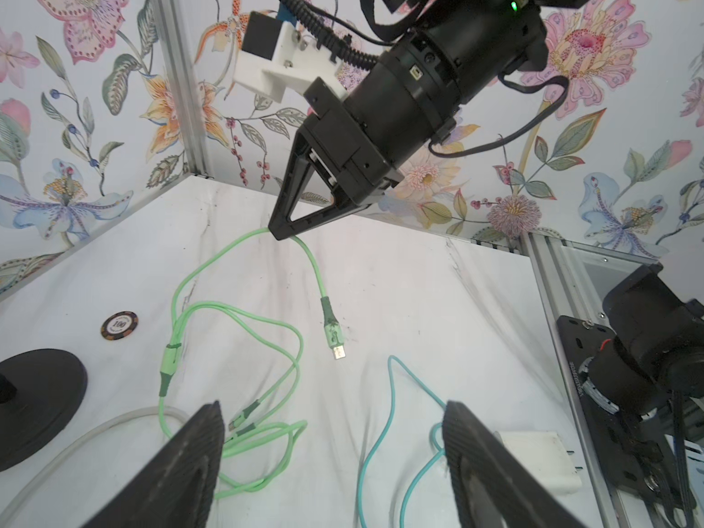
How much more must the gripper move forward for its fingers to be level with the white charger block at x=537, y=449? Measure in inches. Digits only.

4.5

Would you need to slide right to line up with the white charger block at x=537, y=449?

Yes.

